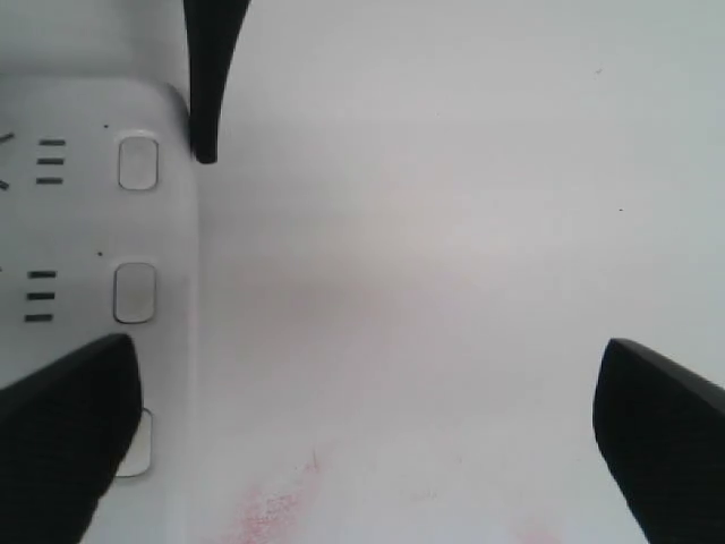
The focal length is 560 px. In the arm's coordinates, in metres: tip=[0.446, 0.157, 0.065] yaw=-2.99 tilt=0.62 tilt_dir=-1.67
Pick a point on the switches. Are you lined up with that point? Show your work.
Switches: pixel (136, 292)
Spot straight below the gripper: (319, 400)
Gap right in the image ~ -0.059 m
Gap up in the image ~ 0.030 m
Image right, in the arm's axes = (cos(yaw), sin(yaw)) = (cos(-2.99), sin(-2.99)) = (-0.989, -0.151)
Image up, in the arm's axes = (-sin(yaw), cos(yaw)) = (0.151, -0.989)
Move = gap right * image right + gap up * image up = -0.059 * (-0.989, -0.151) + 0.030 * (0.151, -0.989) = (0.063, -0.021) m
Target = tip + move = (0.446, 0.157) + (0.063, -0.021) = (0.509, 0.136) m
Length of the move = sqrt(0.063**2 + (-0.021)**2) = 0.066 m
Lined up (within 0.02 m)? 0.066 >= 0.02, so no
